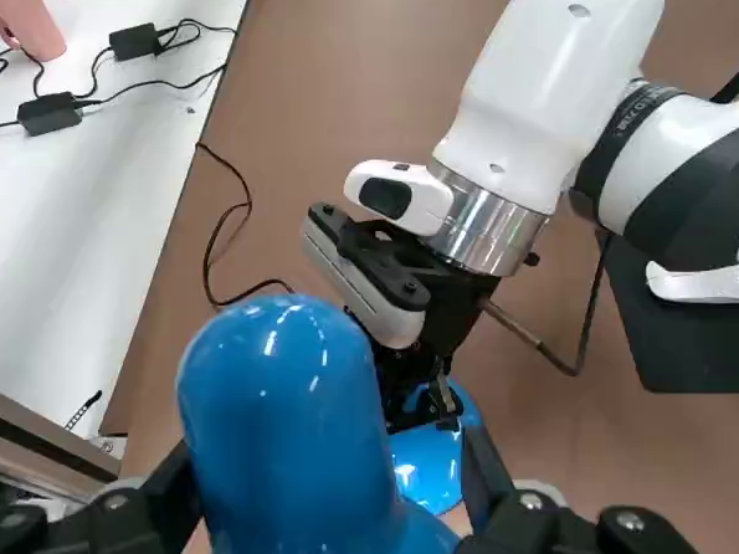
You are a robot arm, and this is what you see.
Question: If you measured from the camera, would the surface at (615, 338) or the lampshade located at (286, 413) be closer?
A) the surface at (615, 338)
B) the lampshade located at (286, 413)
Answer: B) the lampshade located at (286, 413)

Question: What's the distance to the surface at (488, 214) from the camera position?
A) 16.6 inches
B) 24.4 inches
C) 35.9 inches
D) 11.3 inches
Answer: D) 11.3 inches

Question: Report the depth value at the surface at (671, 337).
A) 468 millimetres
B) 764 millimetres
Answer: A) 468 millimetres

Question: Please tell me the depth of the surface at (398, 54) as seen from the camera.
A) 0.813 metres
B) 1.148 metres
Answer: A) 0.813 metres

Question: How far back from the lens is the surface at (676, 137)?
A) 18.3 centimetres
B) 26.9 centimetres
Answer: B) 26.9 centimetres

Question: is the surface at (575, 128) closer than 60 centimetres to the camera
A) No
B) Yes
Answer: B) Yes

